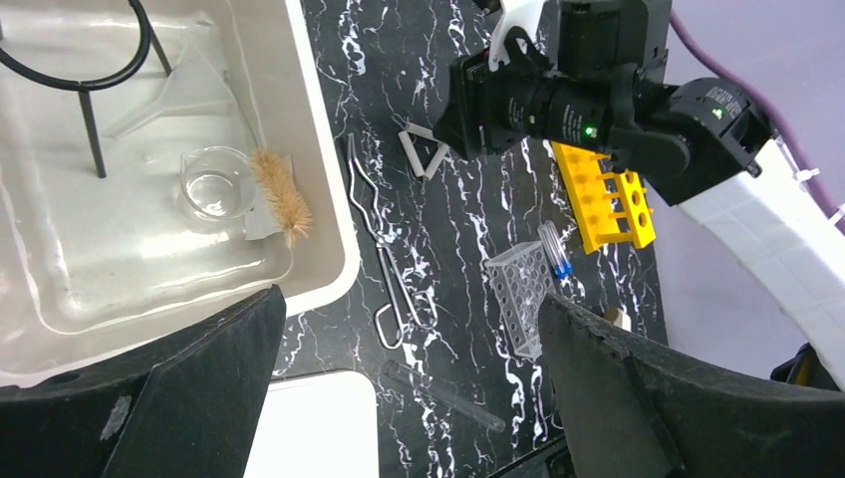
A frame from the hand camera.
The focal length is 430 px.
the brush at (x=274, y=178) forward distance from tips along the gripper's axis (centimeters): 16.4
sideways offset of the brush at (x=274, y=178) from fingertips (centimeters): left by 10.4
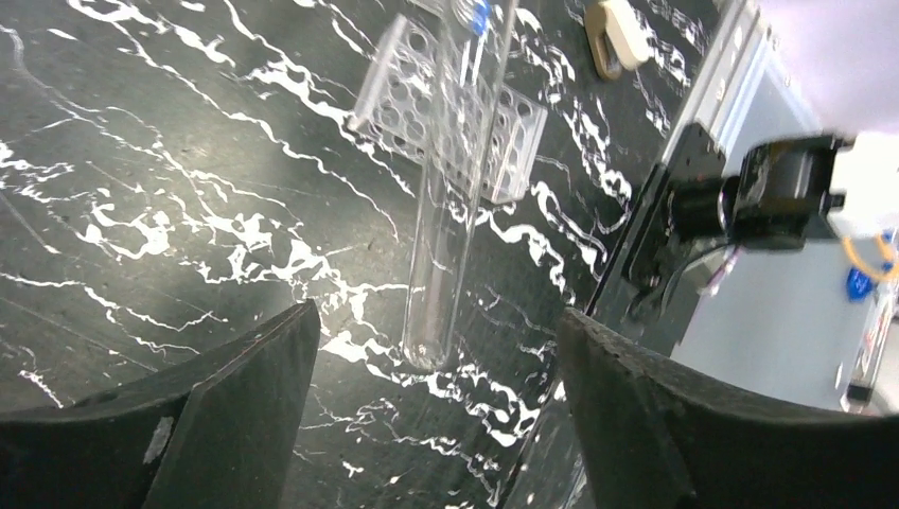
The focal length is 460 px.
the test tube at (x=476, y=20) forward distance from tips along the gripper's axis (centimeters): 29.3
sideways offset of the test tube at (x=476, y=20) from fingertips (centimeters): right by 3.0
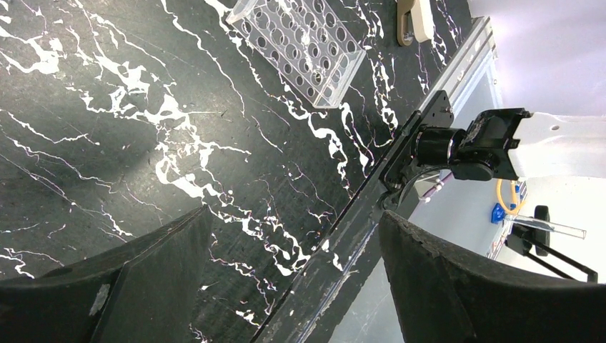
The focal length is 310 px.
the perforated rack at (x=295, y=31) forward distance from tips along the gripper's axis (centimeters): 23.2
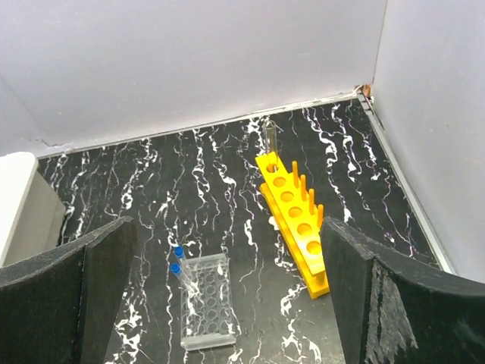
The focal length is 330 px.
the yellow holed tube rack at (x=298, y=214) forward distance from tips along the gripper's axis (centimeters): 20.7
